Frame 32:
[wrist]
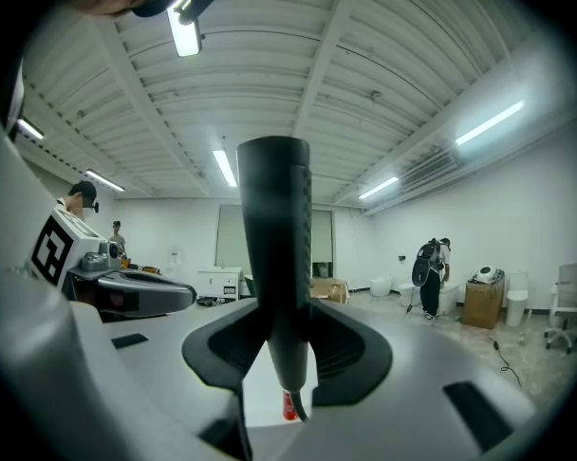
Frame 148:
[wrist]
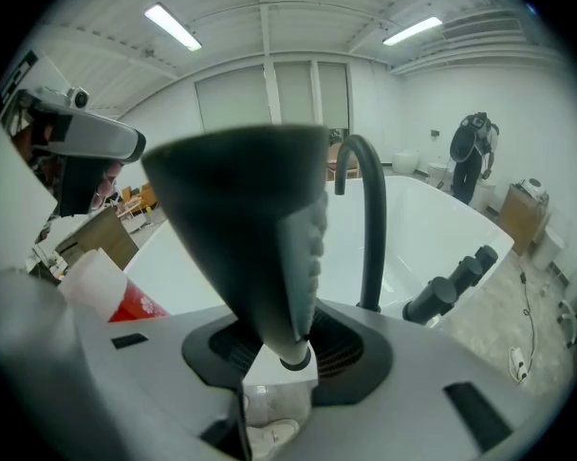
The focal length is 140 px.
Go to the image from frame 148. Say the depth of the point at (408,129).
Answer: 2.55 metres
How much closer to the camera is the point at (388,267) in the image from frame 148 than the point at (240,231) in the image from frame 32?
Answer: 3.29 metres
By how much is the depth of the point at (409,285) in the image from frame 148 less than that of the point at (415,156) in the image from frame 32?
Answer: 1.37 metres
